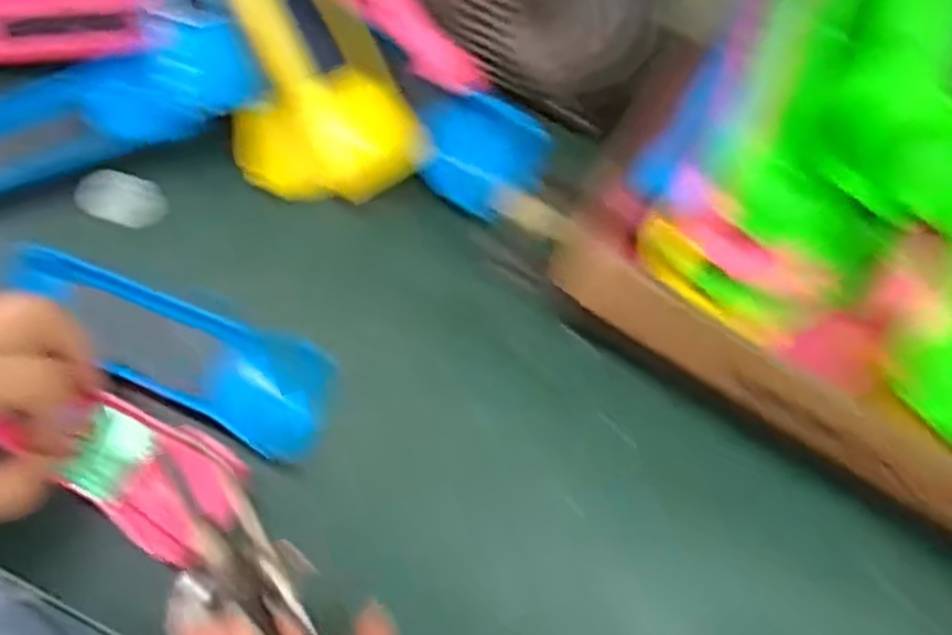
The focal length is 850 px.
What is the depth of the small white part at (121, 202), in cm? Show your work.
Edge pixels: (77, 184), (166, 213)
Real size ≈ 4.8 cm
Apparent size = sqrt((166 - 77)^2 + (213 - 184)^2) = 94 px
Depth = focal length * real size / apparent size = 850 * 4.8 / 94 = 43.4 cm
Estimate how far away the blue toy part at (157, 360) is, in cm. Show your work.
Edge pixels: (6, 284), (329, 401)
Real size ≈ 15.8 cm
Apparent size = sqrt((329 - 6)^2 + (401 - 284)^2) = 344 px
Depth = focal length * real size / apparent size = 850 * 15.8 / 344 = 39.0 cm
